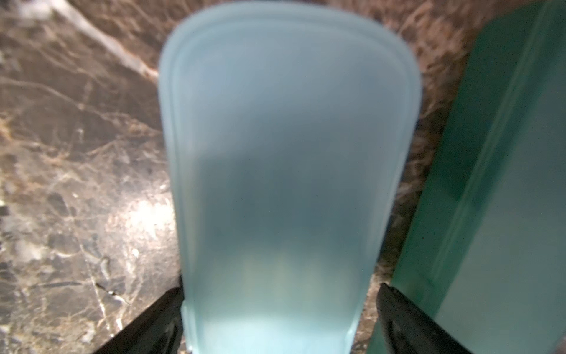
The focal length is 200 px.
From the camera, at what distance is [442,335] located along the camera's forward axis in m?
0.064

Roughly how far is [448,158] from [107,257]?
0.145 metres

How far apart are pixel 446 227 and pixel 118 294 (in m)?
0.145

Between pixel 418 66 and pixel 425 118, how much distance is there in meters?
0.018

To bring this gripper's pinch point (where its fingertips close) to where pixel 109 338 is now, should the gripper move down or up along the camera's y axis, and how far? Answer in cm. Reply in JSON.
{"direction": "down", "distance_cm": 2.6}

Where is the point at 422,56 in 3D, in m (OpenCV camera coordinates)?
(0.050, -0.041, 0.069)

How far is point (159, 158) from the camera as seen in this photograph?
0.246 ft

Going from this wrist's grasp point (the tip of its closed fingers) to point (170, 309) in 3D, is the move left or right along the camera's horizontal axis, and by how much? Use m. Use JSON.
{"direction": "left", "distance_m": 0.045}

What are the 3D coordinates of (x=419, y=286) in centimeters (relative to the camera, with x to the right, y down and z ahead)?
(5.9, 4.1, 8.3)

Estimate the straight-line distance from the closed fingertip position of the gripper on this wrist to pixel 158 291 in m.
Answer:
0.059

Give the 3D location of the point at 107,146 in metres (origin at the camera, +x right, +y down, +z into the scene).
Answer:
(-0.063, -0.012, 0.072)

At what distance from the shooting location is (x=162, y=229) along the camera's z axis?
0.084 meters

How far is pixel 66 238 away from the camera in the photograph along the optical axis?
3.28 inches

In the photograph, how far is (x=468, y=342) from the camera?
8.9cm

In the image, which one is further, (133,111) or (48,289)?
(48,289)

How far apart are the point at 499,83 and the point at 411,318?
0.076 m

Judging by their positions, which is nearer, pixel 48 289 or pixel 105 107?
pixel 105 107

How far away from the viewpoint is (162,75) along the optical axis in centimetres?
6.5

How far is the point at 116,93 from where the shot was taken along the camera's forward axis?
67mm

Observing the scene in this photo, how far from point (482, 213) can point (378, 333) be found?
0.082 metres

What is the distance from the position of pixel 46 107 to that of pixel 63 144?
0.012 metres

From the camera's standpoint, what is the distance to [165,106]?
68 mm

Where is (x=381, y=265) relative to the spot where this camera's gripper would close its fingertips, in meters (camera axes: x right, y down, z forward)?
(0.050, -0.011, 0.004)

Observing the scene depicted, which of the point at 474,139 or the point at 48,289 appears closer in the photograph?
the point at 474,139

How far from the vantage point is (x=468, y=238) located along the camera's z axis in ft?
0.233
